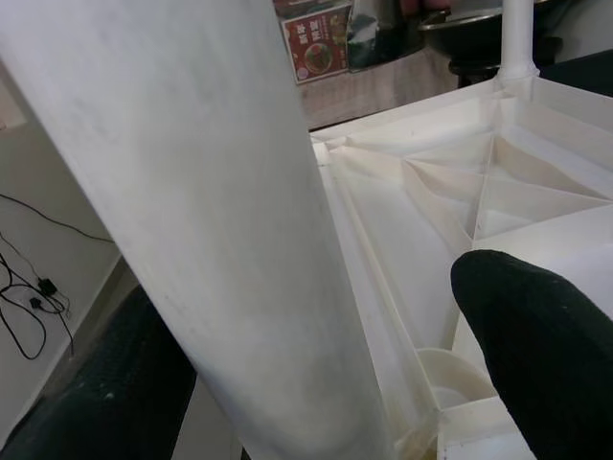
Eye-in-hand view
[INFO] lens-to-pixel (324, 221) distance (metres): 0.068
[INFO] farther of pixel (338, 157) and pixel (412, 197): pixel (338, 157)
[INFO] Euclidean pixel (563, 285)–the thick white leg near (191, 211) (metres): 0.066
